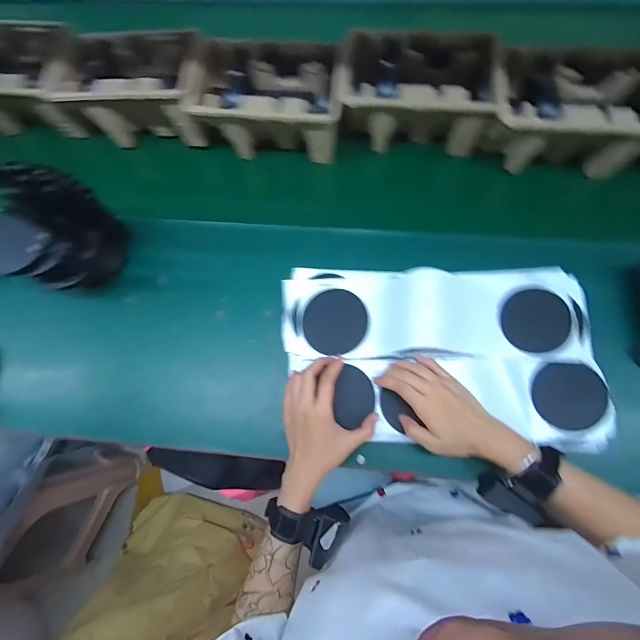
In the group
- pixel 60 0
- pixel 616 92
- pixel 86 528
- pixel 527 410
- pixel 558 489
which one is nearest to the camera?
pixel 558 489

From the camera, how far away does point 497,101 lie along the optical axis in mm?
478

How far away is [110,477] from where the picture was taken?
106.9cm

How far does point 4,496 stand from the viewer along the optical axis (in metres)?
0.661

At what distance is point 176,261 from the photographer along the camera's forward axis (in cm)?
54.5

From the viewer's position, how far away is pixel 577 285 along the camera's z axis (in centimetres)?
48.0

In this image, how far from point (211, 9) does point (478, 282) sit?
86.6 centimetres

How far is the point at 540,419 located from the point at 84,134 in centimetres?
86.1

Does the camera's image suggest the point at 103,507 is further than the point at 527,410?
Yes

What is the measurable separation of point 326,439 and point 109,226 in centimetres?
44.0

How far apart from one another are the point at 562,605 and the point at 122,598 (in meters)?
0.943

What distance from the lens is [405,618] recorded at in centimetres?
25.2

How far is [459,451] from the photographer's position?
40.4 centimetres

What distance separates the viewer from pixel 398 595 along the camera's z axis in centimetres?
27.1

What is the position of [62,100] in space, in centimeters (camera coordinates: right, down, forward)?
(-39.8, -34.0, 54.0)

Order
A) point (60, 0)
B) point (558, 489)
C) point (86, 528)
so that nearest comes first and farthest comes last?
1. point (558, 489)
2. point (60, 0)
3. point (86, 528)

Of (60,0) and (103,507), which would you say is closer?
(60,0)

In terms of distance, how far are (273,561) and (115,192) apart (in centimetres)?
75.0

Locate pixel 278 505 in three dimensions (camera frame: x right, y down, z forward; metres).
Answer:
(-0.050, 0.222, 0.417)

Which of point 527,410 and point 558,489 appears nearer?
point 558,489

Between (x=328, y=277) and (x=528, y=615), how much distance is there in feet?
1.319

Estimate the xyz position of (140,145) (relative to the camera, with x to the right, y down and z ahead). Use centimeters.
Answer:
(-32.7, -31.9, 63.6)

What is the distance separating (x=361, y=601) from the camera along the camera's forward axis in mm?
273
